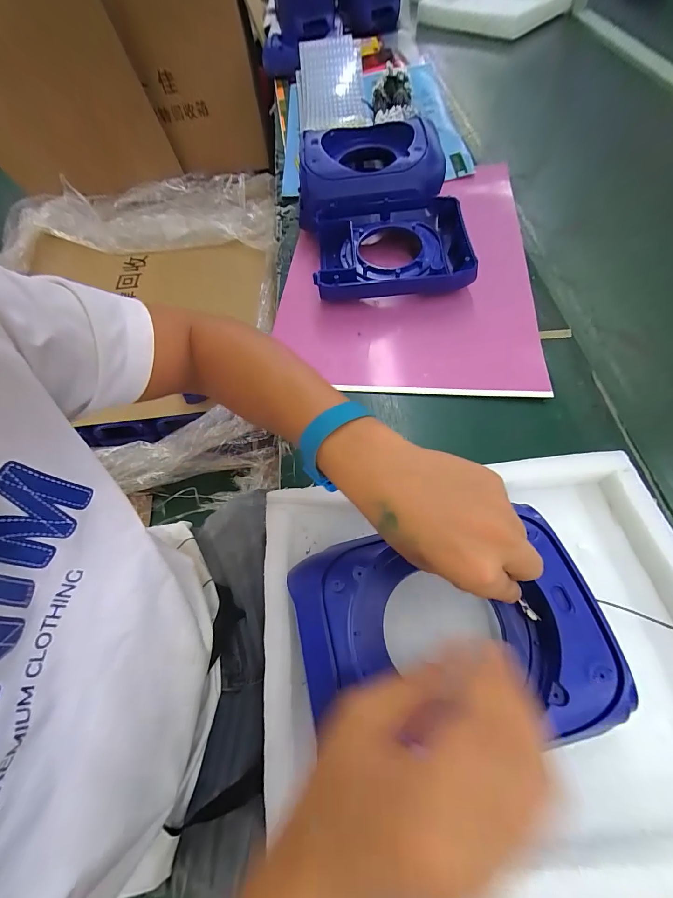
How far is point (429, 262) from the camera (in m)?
0.489
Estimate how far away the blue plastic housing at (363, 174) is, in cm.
56.1
